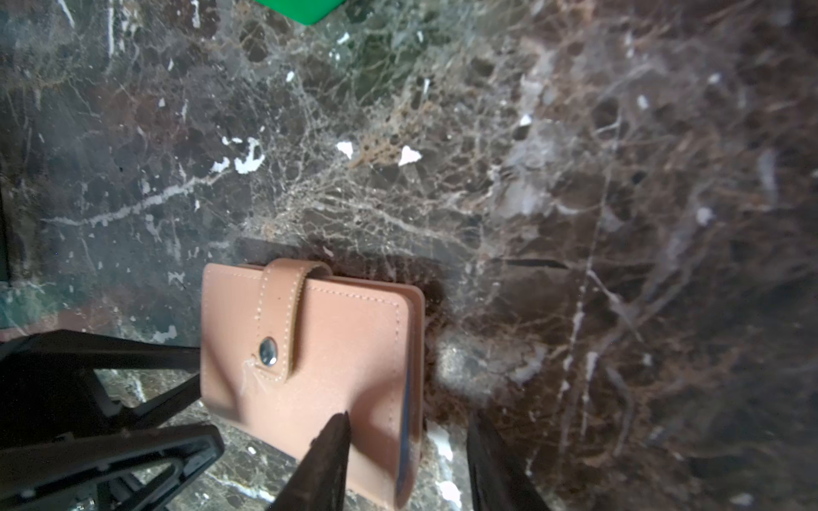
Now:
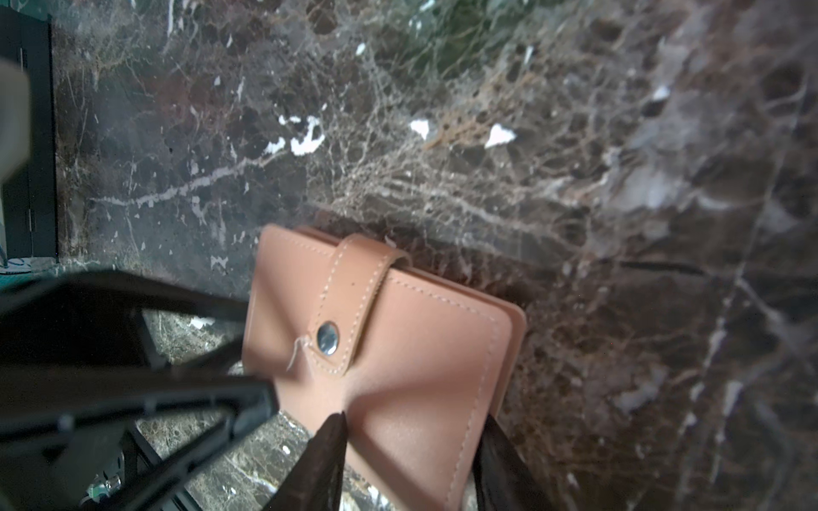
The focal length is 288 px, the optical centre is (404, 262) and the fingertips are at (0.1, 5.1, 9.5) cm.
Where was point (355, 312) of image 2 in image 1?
[285, 321]
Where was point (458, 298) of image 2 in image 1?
[367, 292]
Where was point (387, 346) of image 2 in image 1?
[319, 347]
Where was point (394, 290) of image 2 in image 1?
[315, 296]
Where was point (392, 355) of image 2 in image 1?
[324, 354]
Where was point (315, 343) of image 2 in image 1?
[259, 360]
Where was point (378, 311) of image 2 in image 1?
[305, 317]
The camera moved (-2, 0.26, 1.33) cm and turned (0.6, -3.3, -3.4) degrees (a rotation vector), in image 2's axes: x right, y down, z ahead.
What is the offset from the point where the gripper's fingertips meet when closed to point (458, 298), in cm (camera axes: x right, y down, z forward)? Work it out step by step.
Match in image 1: (367, 292)
Lens distortion: small
Without the rotation = (367, 292) rotated by (-0.6, 3.3, 3.4) degrees = (382, 293)
Parallax in x = 382 - 458 = -76 px
Pixels from centre = 382 - 404 = -22 px
Depth = (focal length · move right - pixels from centre · move ahead) / parallax = (288 · (-2) - (-22) · 1.33) / (-76) = (-576 - (-29.26)) / (-76) = -546.74 / (-76) = 7.2 cm
Right of the camera = (x - centre x) · depth / focal length = (458 - 404) · 7.2 / 288 = 1.4 cm
Down from the camera = (y - centre y) · depth / focal length = (298 - 262) · 7.2 / 288 = 0.9 cm
From the fingertips = (right, down, depth) - fingertips = (1.4, 0.9, 7.2) - (0.1, 5.1, 9.5) = (1.3, -4.2, -2.3) cm
Between the fingers? no
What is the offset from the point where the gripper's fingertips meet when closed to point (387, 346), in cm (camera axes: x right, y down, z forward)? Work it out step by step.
Match in image 1: (319, 347)
Lens distortion: small
Without the rotation = (319, 347) rotated by (-0.6, 3.3, 3.4) degrees = (332, 344)
Parallax in x = 332 - 387 = -55 px
Pixels from centre = 332 - 404 = -72 px
Depth = (focal length · move right - pixels from centre · move ahead) / parallax = (288 · (-2) - (-72) · 1.33) / (-55) = (-576 - (-95.76)) / (-55) = -480.24 / (-55) = 8.7 cm
Right of the camera = (x - centre x) · depth / focal length = (387 - 404) · 8.7 / 288 = -0.5 cm
Down from the camera = (y - centre y) · depth / focal length = (346 - 262) · 8.7 / 288 = 2.5 cm
From the fingertips = (right, down, depth) - fingertips = (-0.5, 2.5, 8.7) - (0.1, 5.1, 9.5) = (-0.6, -2.6, -0.8) cm
Between the fingers? no
